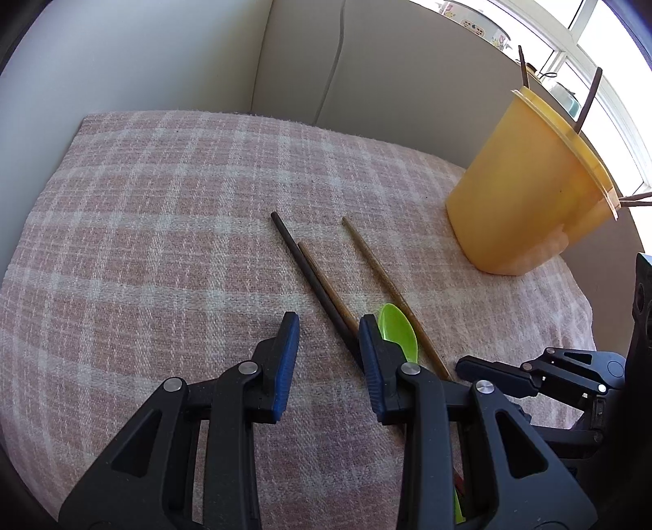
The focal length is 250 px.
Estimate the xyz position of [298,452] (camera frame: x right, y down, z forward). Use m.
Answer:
(-0.015, 0.099, 0.102)

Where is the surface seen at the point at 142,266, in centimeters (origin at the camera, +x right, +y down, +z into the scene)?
(-11.1, 0.4, 12.2)

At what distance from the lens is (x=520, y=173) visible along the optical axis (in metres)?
0.121

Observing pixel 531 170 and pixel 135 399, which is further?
pixel 531 170

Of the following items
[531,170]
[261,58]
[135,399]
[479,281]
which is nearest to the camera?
[135,399]

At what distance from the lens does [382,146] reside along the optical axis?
0.788 feet

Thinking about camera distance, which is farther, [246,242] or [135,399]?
[246,242]

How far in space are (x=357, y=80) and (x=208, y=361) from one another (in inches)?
15.13

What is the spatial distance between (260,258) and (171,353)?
0.253ft

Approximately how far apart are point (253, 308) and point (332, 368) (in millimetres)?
55

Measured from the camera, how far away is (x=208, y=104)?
31.3 centimetres

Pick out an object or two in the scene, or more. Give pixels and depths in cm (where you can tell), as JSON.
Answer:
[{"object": "checked cloth", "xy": [163, 228]}, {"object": "dark chopstick", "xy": [301, 265], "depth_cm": 15.5}, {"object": "yellow container", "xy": [525, 196], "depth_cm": 12.1}]

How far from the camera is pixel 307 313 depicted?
143 millimetres

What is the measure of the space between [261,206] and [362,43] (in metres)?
0.297

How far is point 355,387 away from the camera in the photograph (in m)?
0.128

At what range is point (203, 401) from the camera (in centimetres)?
6.2

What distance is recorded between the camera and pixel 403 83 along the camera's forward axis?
0.922ft

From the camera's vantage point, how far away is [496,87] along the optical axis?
222 millimetres
